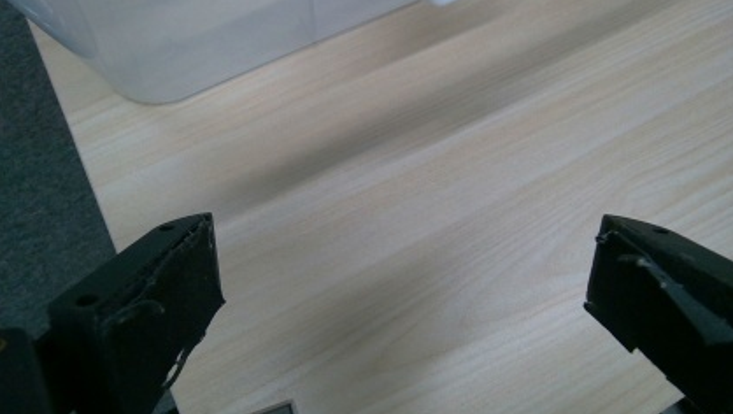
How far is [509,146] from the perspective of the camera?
0.18 metres

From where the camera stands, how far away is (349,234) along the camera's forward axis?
164 mm

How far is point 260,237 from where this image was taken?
16.2 cm

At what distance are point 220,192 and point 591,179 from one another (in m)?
0.17

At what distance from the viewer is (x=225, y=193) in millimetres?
165

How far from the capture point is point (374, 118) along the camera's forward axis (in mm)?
176

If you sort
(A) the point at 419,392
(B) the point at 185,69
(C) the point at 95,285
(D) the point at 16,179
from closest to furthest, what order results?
(C) the point at 95,285, (A) the point at 419,392, (B) the point at 185,69, (D) the point at 16,179

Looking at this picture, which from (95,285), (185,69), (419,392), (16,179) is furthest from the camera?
(16,179)

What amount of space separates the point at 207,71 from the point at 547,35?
16.8 cm

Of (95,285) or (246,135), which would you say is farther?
(246,135)

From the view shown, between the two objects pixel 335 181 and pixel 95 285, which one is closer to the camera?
pixel 95 285

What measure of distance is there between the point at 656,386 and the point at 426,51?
0.18 meters

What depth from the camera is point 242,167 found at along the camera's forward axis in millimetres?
167

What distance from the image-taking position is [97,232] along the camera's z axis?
0.75 meters

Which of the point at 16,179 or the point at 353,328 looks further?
the point at 16,179

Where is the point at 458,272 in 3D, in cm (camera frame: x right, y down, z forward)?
(4.0, 2.8, 16.4)

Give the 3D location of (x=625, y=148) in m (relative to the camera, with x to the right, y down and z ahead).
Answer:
(0.124, -0.028, 0.181)

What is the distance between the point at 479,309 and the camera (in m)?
0.16

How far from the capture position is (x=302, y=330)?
6.10 inches

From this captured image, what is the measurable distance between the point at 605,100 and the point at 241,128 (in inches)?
6.92

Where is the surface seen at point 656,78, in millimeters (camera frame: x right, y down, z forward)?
(147, -65, 190)

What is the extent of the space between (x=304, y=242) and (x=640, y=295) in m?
0.12

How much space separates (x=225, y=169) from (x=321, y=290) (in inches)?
2.66
